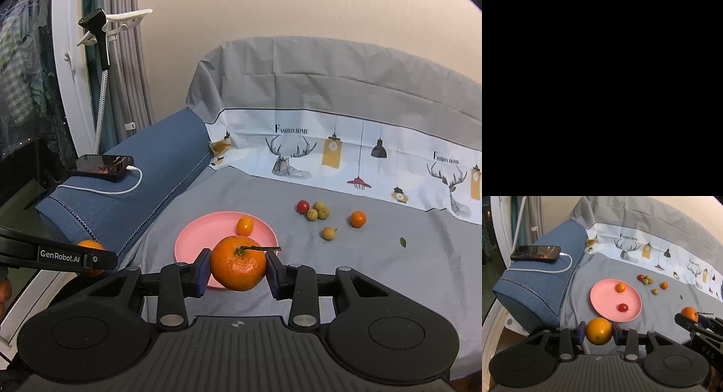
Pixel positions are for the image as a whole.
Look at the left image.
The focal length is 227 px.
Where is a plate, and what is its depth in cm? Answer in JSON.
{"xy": [199, 232], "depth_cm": 47.1}
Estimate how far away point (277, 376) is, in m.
0.038
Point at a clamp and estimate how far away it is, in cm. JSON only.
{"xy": [104, 50], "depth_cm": 58.5}
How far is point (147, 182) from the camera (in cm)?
46.1
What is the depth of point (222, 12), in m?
0.700
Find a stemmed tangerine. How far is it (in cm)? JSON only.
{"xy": [238, 262], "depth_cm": 12.3}
